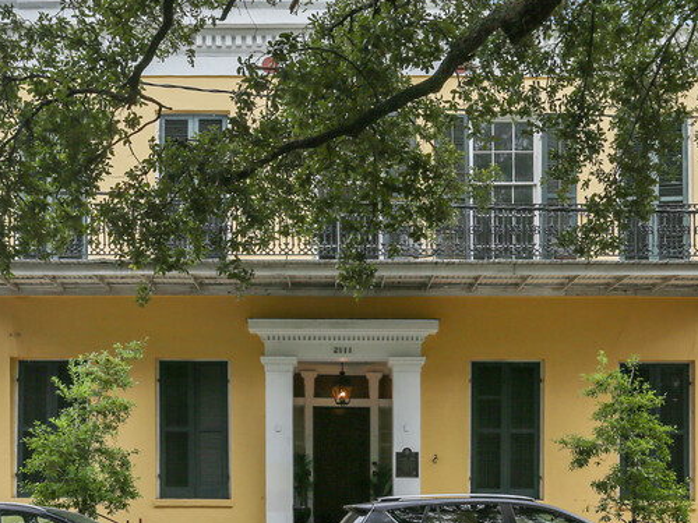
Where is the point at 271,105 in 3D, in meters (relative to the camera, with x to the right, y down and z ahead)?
(-0.80, -1.62, 12.59)

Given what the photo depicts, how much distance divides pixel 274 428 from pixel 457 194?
5495mm

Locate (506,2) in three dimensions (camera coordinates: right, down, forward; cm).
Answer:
(174, -287, 1323)

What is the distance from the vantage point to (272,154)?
40.8 feet

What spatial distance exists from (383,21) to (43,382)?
29.2ft

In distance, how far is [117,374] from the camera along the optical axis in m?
15.9

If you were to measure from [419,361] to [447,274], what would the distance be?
1.57m

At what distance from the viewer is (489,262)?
16.7 m

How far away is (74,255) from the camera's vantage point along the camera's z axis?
17597mm

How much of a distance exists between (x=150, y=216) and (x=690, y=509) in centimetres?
825

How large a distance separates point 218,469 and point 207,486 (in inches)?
11.5

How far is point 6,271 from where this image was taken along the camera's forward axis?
12308 millimetres

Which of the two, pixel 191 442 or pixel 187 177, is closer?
pixel 187 177

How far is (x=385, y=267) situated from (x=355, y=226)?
154 inches

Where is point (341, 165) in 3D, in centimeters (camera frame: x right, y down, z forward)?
(-8, -103, 1289)

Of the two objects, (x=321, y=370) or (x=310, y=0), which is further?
(x=321, y=370)

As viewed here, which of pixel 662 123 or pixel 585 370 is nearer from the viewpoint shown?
pixel 662 123

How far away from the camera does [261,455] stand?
18026mm

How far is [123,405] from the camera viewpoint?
1565 cm

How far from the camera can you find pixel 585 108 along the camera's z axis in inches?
519

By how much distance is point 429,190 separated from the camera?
13118 mm
